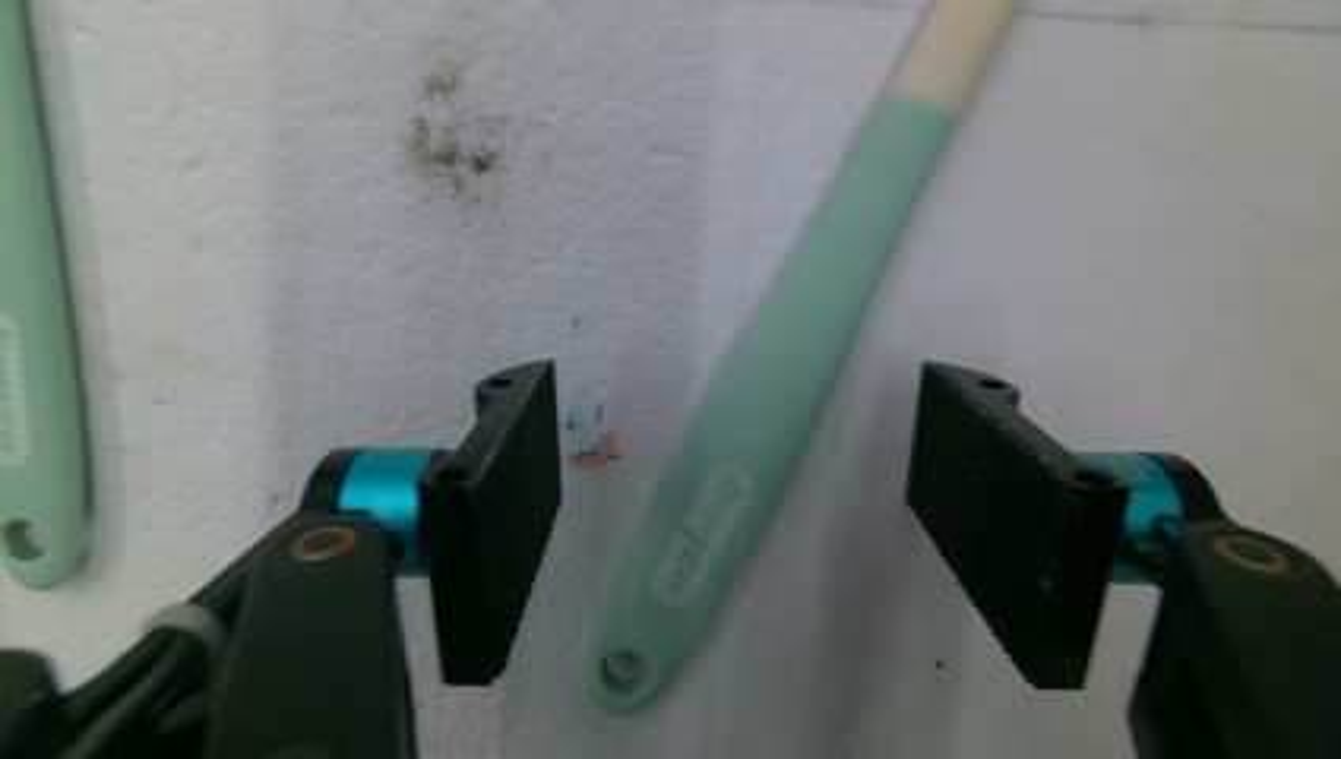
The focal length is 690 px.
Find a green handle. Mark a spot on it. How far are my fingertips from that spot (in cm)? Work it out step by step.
Where the fingertips would meet: at (729, 423), depth ≈ 11.4 cm
Green handle: at (741, 447), depth ≈ 11.1 cm
Ahead = object depth − fingertip depth = 11.1 − 11.4 = -0.3 cm
Right of the fingertips ≈ 0.2 cm
Down from the fingertips ≈ 0.4 cm
Distance = √(ahead² + right² + down²) = √((-0.3)² + 0.2² + 0.4²) = 0.5 cm
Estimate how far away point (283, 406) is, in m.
0.11
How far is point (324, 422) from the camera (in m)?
0.11
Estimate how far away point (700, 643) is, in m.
0.12
